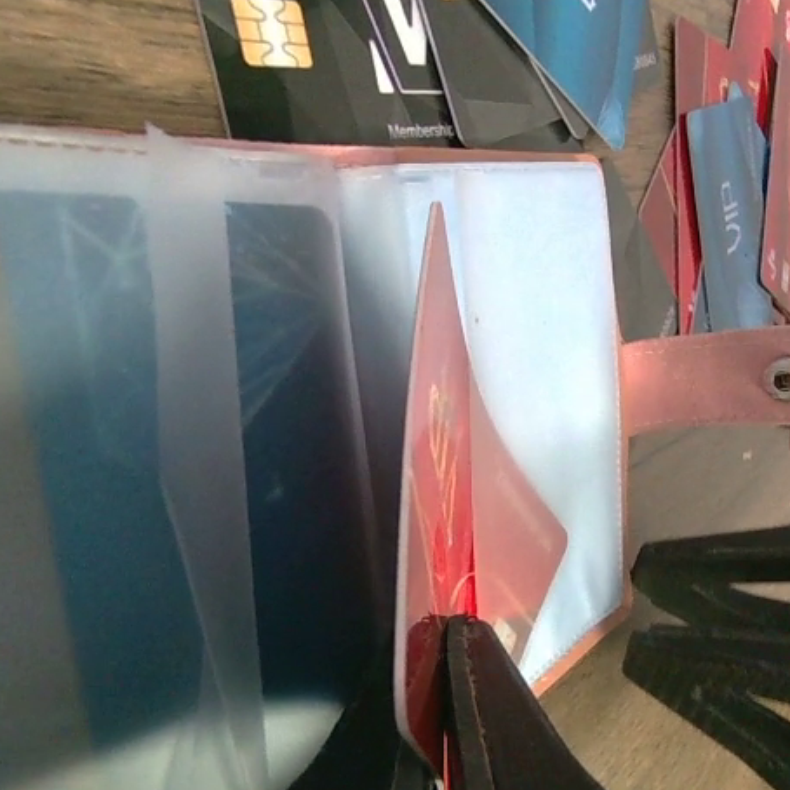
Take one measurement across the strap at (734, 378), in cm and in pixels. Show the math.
Real size ~ 2.0 cm
Endpoints: (733, 332), (737, 426)
Size in the image = sqrt((737 - 733)**2 + (426 - 332)**2) = 94 px
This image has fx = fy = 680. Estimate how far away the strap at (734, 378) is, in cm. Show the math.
Distance = focal length * real size / size in the image = 680 * 2.0 / 94 = 14.5 cm
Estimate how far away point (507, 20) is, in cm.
12.0
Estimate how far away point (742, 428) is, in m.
0.227
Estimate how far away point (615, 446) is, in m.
0.139
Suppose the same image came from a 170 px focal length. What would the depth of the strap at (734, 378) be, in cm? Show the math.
Distance = focal length * real size / size in the image = 170 * 2.0 / 94 = 3.6 cm
